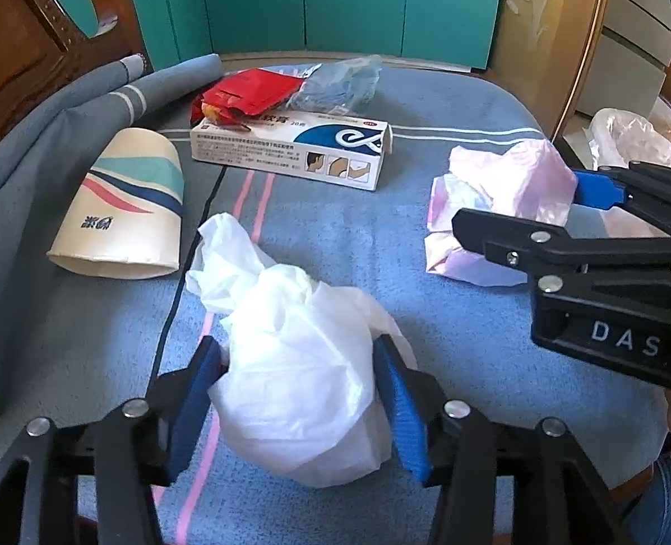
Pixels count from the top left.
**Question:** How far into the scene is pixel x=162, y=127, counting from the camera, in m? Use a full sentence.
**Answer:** Seen from the camera, pixel x=162, y=127 lies at a depth of 0.253 m.

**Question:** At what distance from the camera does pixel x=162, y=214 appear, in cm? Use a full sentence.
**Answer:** Pixel x=162, y=214 lies at roughly 16.2 cm from the camera.

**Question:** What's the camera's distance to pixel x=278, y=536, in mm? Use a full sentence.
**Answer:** Pixel x=278, y=536 has a depth from the camera of 98 mm.

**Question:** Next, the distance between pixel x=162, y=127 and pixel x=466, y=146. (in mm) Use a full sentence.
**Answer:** The segment joining pixel x=162, y=127 and pixel x=466, y=146 has a length of 253 mm.

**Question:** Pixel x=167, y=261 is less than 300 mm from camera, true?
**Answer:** Yes

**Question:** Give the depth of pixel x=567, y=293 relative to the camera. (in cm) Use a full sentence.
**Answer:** Pixel x=567, y=293 lies at roughly 7.2 cm from the camera.

